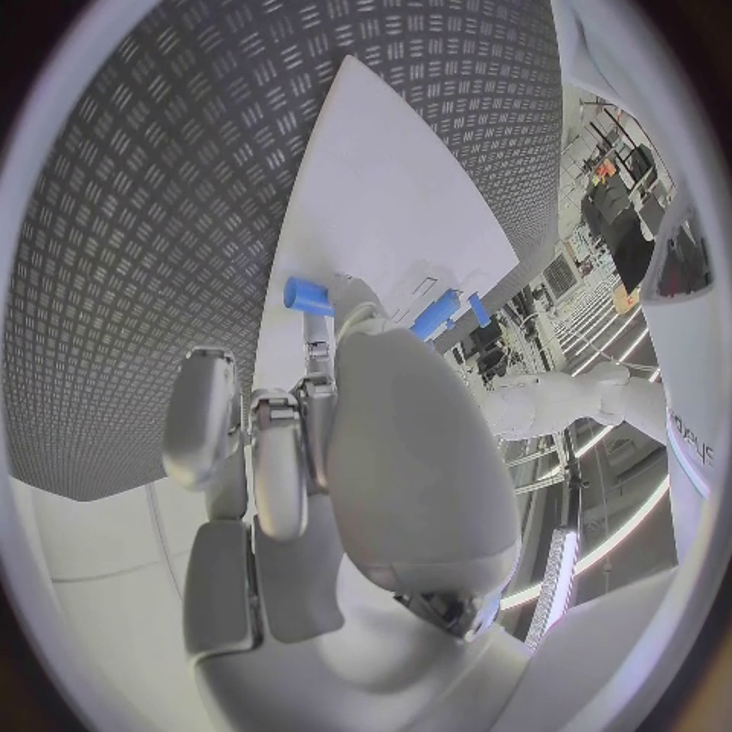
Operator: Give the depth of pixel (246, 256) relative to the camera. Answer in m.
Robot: approx. 0.084 metres
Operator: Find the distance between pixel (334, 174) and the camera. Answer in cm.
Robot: approx. 7.1 centimetres
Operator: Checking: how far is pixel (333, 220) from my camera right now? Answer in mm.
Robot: approx. 90 millimetres
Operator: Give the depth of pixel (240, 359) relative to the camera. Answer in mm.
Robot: approx. 145 millimetres
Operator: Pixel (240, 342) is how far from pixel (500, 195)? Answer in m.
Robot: approx. 0.223 metres
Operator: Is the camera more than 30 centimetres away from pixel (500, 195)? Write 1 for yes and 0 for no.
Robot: 0
